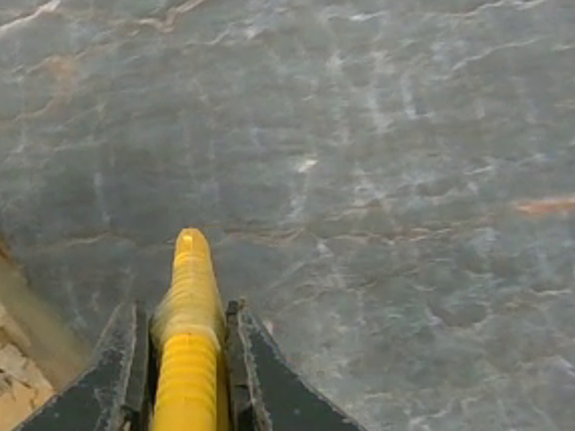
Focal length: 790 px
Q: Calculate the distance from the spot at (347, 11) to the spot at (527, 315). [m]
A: 0.14 m
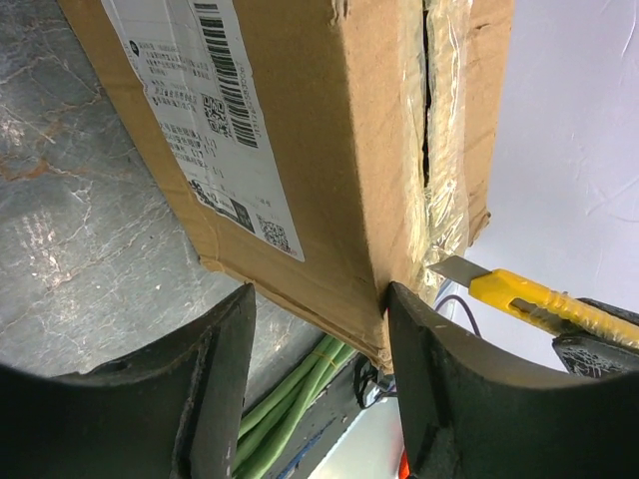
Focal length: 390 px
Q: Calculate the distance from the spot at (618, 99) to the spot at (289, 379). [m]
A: 0.59 m
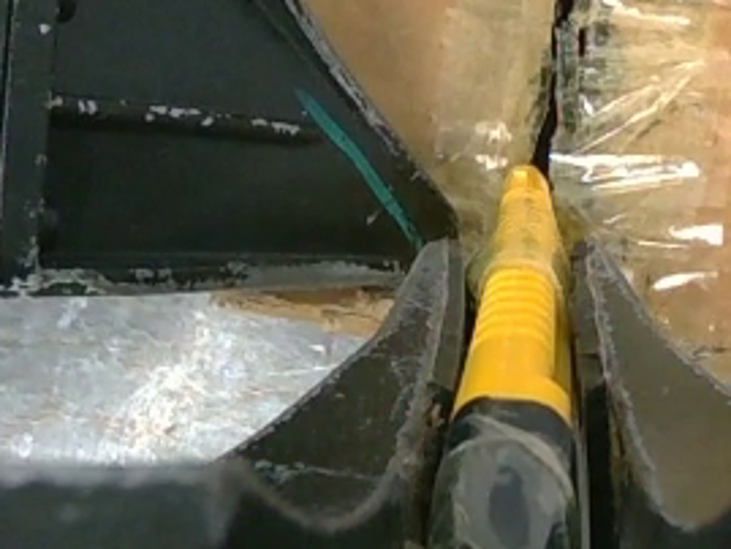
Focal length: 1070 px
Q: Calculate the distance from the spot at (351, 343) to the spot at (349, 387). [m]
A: 0.22 m
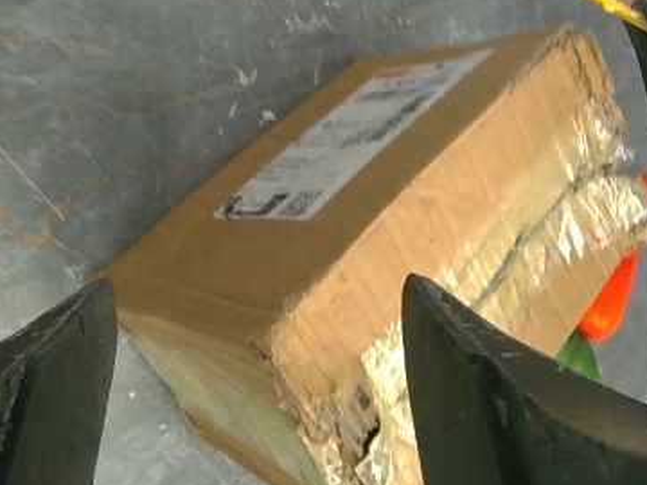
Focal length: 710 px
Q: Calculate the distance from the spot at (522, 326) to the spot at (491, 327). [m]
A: 0.19 m
